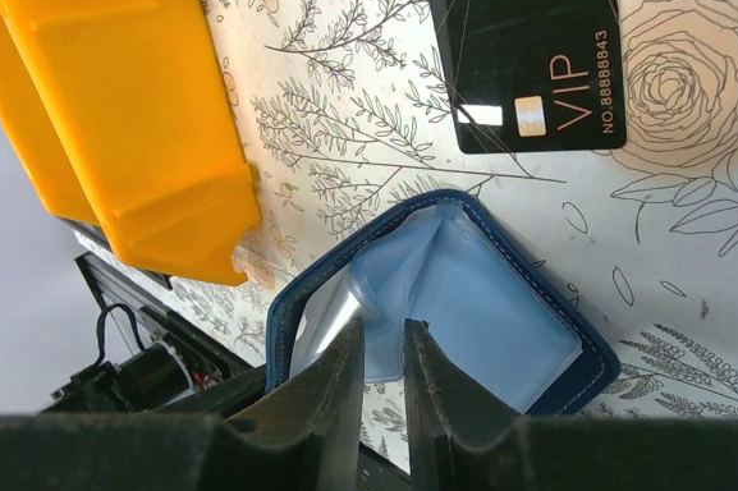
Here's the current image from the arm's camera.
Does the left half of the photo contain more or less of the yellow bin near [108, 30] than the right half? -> more
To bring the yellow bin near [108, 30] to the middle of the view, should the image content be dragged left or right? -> right
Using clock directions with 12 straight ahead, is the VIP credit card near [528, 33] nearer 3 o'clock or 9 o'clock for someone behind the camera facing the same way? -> 3 o'clock
